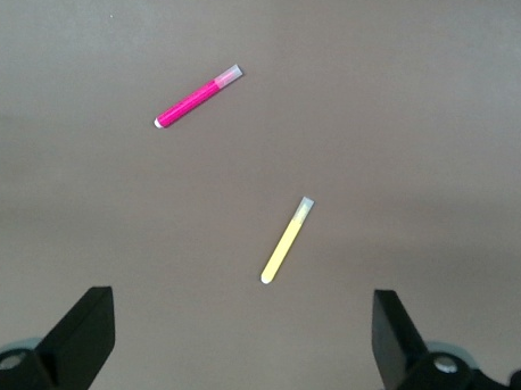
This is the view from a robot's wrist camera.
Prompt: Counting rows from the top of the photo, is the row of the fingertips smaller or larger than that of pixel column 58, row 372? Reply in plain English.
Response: The row number is smaller for the fingertips.

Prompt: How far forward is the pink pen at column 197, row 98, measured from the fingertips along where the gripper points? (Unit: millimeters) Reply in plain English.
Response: 427mm ahead.

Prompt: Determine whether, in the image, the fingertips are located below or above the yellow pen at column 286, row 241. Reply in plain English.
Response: In the image, the fingertips are below the yellow pen at column 286, row 241.

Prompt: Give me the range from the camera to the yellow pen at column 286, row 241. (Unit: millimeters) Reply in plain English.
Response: Looks like 603mm.

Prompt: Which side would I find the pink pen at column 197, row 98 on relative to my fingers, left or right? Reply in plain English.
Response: Pretty sure it's left.

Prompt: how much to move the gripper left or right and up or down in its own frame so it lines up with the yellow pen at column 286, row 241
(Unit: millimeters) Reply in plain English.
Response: Shift 27mm right and 131mm down.

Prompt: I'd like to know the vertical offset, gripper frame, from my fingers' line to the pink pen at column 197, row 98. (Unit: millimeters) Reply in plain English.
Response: Shift 65mm up to line up.

